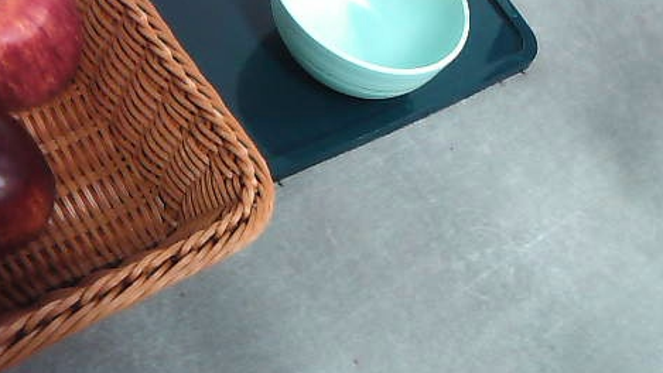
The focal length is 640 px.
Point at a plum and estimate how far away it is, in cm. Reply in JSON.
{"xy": [4, 180], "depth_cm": 24.7}
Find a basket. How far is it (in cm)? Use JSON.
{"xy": [177, 110], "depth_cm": 30.1}
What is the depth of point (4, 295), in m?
0.28
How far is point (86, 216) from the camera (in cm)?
30.8
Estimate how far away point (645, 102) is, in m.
0.52
